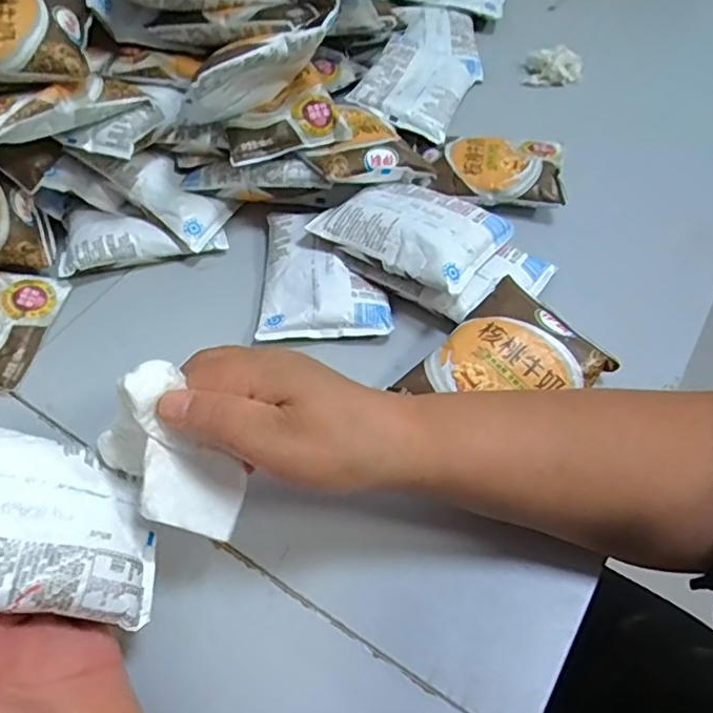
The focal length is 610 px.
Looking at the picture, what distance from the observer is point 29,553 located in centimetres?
27.4

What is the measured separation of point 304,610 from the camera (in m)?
0.335

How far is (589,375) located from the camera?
1.291 feet

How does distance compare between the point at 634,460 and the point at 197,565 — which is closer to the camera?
the point at 634,460

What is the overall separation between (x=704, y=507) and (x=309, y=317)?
0.265 meters

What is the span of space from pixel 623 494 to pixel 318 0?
0.420 meters

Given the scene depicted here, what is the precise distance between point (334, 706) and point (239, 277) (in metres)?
0.310

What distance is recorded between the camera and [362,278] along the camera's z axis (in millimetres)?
453

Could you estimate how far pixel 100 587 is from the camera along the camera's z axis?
0.922 ft

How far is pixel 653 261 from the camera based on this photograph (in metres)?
1.286

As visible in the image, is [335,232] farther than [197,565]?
Yes

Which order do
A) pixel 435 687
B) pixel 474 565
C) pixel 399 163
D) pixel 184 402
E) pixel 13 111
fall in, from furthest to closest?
pixel 399 163, pixel 13 111, pixel 474 565, pixel 435 687, pixel 184 402

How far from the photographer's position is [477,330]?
405 millimetres

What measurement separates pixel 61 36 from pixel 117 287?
0.583 ft

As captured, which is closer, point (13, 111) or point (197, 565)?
point (197, 565)

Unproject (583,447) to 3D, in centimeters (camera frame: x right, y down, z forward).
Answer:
(11.4, 4.6, 30.6)

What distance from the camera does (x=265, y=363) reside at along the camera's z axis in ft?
0.947

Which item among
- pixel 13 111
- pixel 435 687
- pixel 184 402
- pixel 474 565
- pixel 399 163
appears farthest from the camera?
pixel 399 163

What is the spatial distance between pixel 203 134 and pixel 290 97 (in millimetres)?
75

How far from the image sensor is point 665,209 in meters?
1.145

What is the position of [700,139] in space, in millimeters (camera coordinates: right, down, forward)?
(490, -309, 865)

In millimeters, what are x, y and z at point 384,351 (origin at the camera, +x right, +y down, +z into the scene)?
(20, -3, 436)

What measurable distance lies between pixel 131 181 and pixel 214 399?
0.877ft
